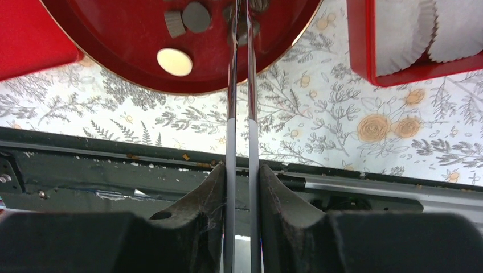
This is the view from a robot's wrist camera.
> Compared with the round plate at column 116, row 28, which side is the red box at column 426, row 69 on in the image, left or right?
right
> To reach the round plate at column 116, row 28 in this image, which way should the red box at column 426, row 69 go vertically?
up
